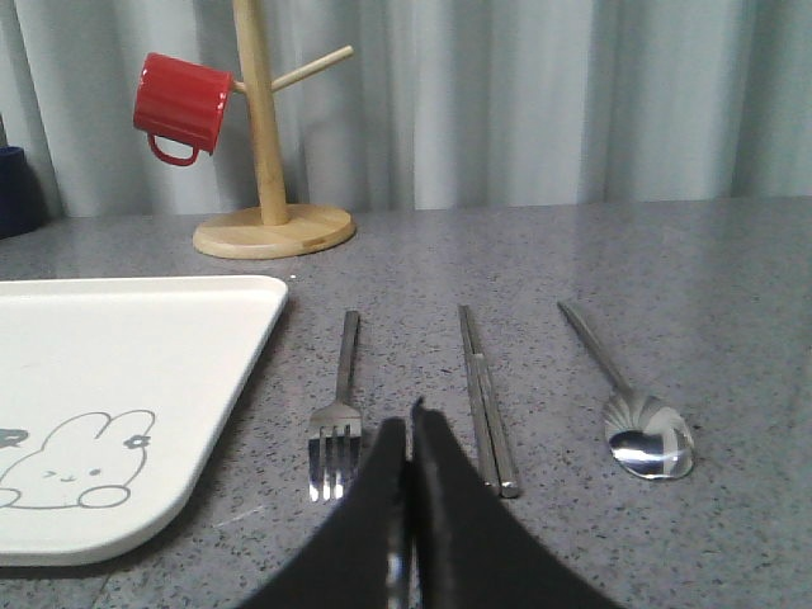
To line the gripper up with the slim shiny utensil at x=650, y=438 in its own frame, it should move 103 millimetres to the right and 85 millimetres down.
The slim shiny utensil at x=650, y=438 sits 190 millimetres from the gripper's fingertips.
